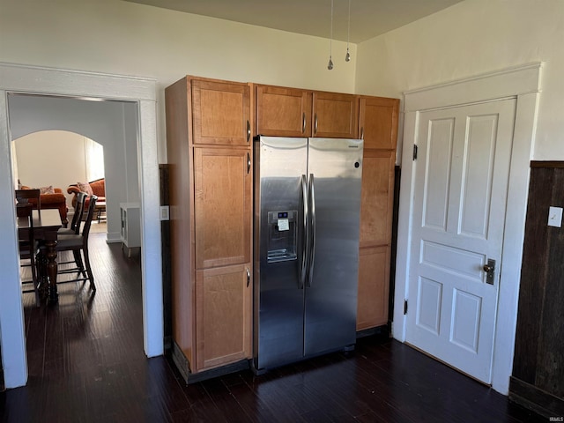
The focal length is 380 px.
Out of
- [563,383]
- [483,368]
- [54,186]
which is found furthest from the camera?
[54,186]

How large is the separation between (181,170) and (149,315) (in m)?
1.24

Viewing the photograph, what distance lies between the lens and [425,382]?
2729 millimetres

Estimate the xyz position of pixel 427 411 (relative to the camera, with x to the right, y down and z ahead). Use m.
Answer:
(0.93, 1.27, 2.42)

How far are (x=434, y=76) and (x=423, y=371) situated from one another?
2276 mm

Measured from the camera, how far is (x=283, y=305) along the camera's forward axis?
2.85 metres

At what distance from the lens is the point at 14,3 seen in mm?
2402

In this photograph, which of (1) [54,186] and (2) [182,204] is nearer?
(2) [182,204]

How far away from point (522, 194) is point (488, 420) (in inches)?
55.8

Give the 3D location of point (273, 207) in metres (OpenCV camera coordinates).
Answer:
(-0.06, -0.03, 2.71)

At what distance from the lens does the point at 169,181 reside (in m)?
2.94

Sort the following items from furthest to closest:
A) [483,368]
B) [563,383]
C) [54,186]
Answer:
[54,186], [483,368], [563,383]

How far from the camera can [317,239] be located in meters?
2.91

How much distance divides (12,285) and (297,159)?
6.88 feet

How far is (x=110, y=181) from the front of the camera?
6.98 m

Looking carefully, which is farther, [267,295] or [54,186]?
[54,186]

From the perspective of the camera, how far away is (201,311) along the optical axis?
264 cm

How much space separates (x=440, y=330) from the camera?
301 cm

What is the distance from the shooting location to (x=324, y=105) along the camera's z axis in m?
2.89

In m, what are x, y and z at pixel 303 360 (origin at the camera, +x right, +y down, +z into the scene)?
(0.17, 1.19, 3.01)

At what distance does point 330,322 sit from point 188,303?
1.14 meters

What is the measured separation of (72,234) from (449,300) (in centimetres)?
435

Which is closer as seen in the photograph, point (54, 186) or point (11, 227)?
point (11, 227)
